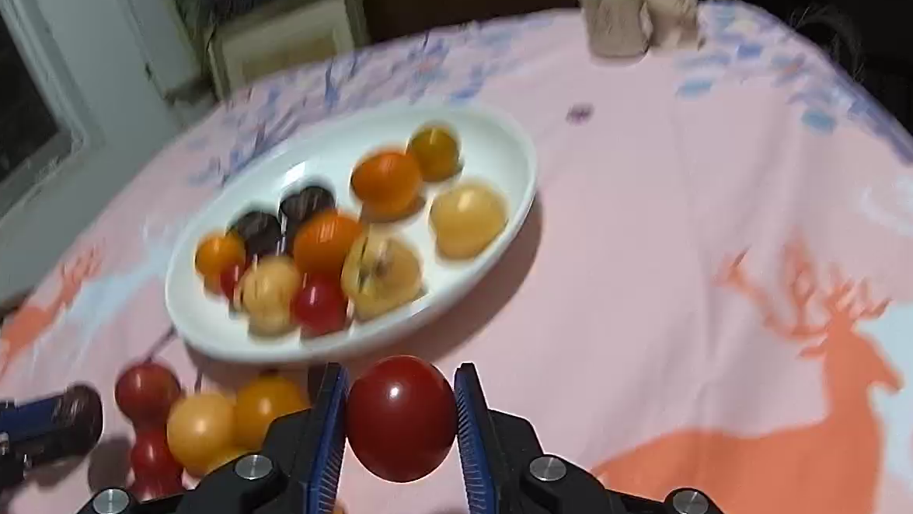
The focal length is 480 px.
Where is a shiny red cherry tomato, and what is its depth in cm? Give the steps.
Pixel: (319, 308)
Endpoints: (290, 305), (347, 305)
Apparent size = 347 − 290 = 57 px
Actual size ≈ 3.0 cm
Distance from the camera = focal length × actual size ÷ apparent size = 480 × 3.0 ÷ 57 = 25.3 cm
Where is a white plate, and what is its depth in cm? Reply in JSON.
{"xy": [496, 153], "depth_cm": 31.3}
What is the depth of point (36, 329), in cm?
37.6
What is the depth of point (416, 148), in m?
0.32
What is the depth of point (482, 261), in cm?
21.7
